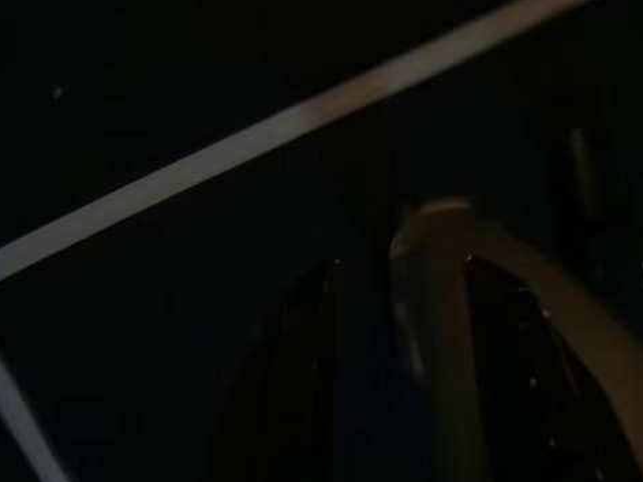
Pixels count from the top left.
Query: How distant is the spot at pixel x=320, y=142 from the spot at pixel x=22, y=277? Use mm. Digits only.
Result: 375
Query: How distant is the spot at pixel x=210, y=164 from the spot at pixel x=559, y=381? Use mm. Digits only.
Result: 589
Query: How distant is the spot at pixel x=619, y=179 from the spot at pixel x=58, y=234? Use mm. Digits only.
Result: 642
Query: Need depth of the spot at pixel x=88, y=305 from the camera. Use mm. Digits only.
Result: 668
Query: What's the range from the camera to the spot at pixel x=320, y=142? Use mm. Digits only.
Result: 617
